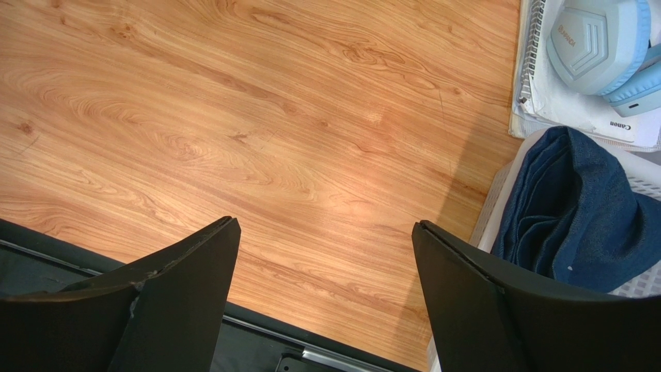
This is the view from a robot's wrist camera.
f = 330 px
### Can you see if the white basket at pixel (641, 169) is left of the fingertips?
No.

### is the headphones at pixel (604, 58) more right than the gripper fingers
Yes.

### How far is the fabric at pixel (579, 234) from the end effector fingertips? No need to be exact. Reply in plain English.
That's about 242 mm.

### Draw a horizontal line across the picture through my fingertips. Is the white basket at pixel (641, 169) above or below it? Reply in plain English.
In the picture, the white basket at pixel (641, 169) is above the fingertips.

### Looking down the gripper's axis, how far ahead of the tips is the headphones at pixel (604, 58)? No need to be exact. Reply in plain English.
254 mm from the fingertips.

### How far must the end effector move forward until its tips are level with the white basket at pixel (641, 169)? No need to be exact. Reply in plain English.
Approximately 157 mm.

